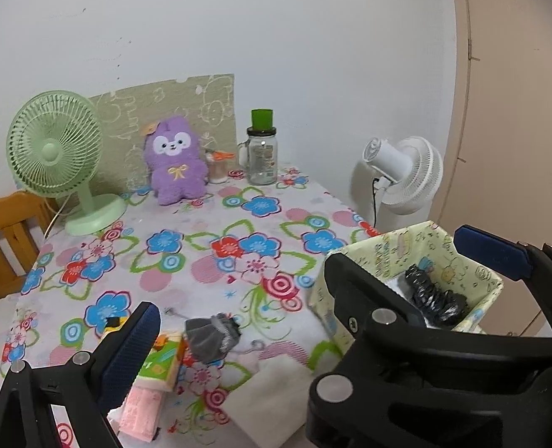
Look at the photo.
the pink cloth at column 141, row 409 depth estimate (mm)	188
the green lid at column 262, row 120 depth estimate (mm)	576
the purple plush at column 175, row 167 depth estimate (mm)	548
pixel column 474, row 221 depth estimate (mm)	983
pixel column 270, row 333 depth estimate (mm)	296
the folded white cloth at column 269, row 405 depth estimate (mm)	201
